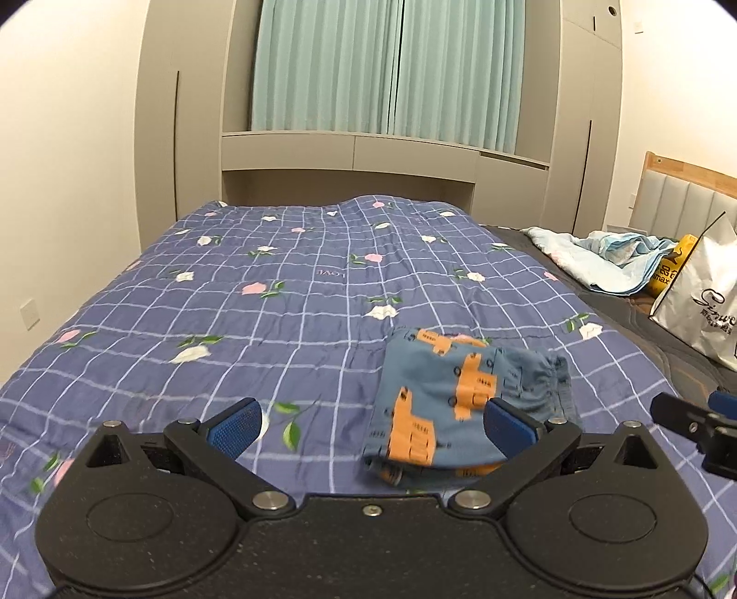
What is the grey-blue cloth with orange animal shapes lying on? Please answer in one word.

Quilt

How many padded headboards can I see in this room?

There is one padded headboard.

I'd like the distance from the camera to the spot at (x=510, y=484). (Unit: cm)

6.4cm

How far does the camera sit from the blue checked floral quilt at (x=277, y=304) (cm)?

52.3cm

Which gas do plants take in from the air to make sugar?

Carbon dioxide

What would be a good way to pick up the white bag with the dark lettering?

Grip it gently near the top and lift slowly so it doesn't tear or spill.

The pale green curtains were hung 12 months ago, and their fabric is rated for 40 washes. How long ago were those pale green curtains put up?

12 months ago

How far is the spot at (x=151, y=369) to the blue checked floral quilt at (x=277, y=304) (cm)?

22.4cm

